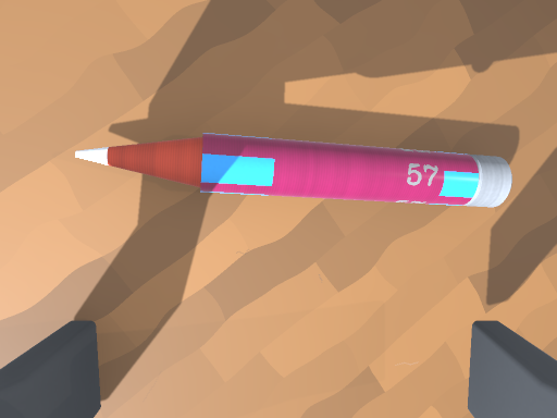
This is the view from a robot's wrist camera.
Judging by eye, the spot at pixel <424, 34> is 110 millimeters from the camera.
The spot at pixel <496, 273> sits deeper in the scene than the marker at <316, 170>, by 27 millimeters.
The distance between the lens and the spot at pixel <309, 71> is 105 millimeters.
The real-world distance between the marker at <316, 170> and the spot at pixel <100, 7> is approximately 61 millimeters.
The camera is separated from the spot at pixel <100, 7> by 94 millimeters.
Relative to the camera, the spot at pixel <211, 53> sits at a depth of 100 millimeters.
The spot at pixel <289, 283> sits 109 millimeters from the camera.
